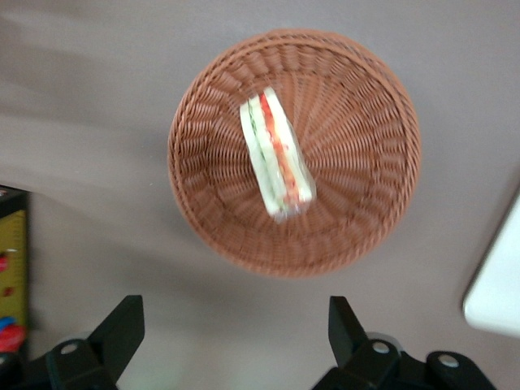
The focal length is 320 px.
Q: What's the remaining forward stroke to the sandwich @ <276, 154>?
A: 17.4 centimetres
Q: If the end effector travels 12 centimetres straight along where it's pointed, does it stop short of the round brown basket @ <370, 106>?
A: yes
Q: You're looking through the wrist camera. How would you move to aim straight at the sandwich @ <276, 154>?
A: right by 2.8 centimetres / up by 7.0 centimetres
